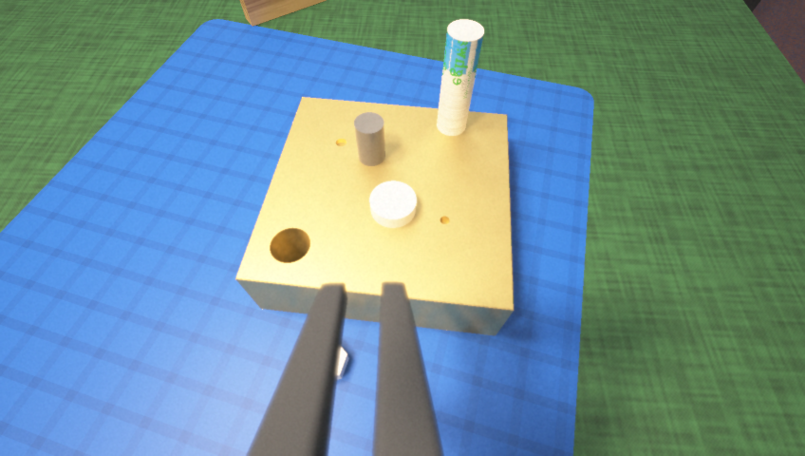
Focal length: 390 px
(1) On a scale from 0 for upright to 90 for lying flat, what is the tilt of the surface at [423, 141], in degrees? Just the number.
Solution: 90
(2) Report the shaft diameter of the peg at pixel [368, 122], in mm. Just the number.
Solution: 17
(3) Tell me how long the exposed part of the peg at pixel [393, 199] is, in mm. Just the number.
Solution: 9
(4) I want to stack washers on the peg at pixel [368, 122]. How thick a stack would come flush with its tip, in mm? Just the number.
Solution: 27
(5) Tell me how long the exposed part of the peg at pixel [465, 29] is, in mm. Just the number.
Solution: 65
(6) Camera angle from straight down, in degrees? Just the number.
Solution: 32
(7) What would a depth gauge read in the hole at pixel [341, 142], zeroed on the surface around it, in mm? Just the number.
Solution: 3
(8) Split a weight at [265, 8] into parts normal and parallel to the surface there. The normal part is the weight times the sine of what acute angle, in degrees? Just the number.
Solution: 0
